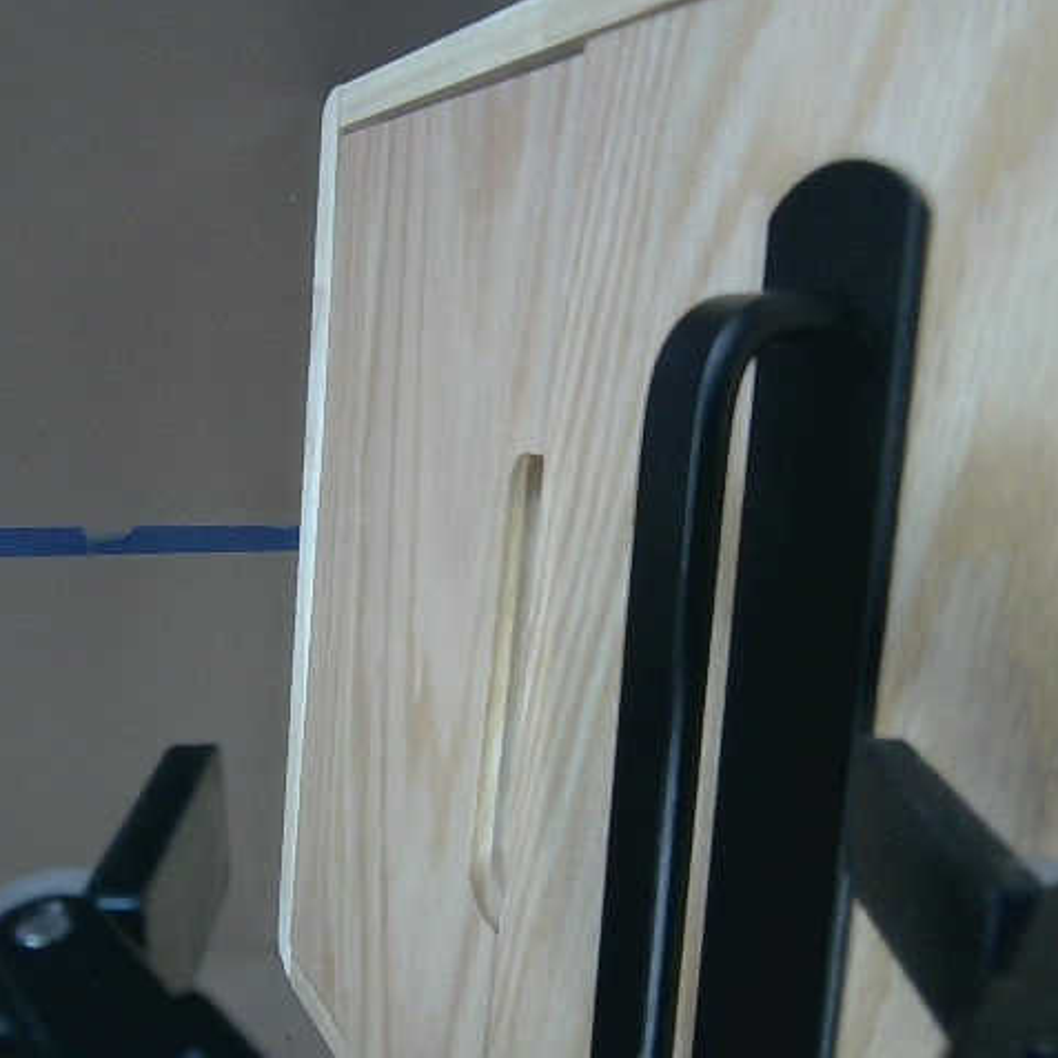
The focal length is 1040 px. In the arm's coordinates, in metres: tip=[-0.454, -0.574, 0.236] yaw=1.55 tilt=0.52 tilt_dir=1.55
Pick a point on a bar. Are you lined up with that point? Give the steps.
Bar: pixel (741, 662)
Spot straight below the gripper: (164, 514)
Error right in the image ≈ 0.045 m
Error up in the image ≈ 0.010 m, ignoring height (the point only appears below the landing spot because of the viewpoint)
Image right, in the arm's axes = (cos(yaw), sin(yaw)) = (cos(1.55), sin(1.55)) = (0.021, 1.000)
Image up, in the arm's axes = (-sin(yaw), cos(yaw)) = (-1.000, 0.021)
Move = error right * image right + error up * image up = 0.045 * (0.021, 1.000) + 0.010 * (-1.000, 0.021) = (-0.009, 0.045) m
Goal = tip + move = (-0.454, -0.574) + (-0.009, 0.045) = (-0.463, -0.529) m
Length of the move = sqrt((-0.009)^2 + 0.045^2) = 0.046 m
Lined up (within 0.02 m)? 0.046 >= 0.02, so no
